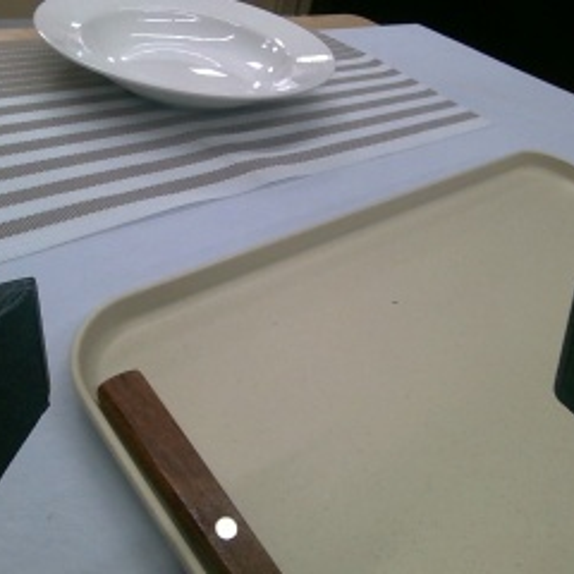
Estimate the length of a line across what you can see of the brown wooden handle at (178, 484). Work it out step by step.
Physical span ≈ 1.5 cm
Endpoints: (160, 498), (205, 466)
Apparent span = sqrt((205 - 160)^2 + (498 - 466)^2) = 55 px
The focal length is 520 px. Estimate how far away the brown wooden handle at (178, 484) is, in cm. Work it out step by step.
Depth = focal length * physical span / apparent span = 520 * 1.5 / 55 = 14.2 cm
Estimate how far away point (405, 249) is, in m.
0.275
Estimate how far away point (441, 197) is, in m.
0.321
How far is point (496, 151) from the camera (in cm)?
40.5
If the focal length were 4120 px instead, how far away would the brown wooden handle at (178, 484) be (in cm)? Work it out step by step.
Depth = focal length * physical span / apparent span = 4120 * 1.5 / 55 = 112.4 cm
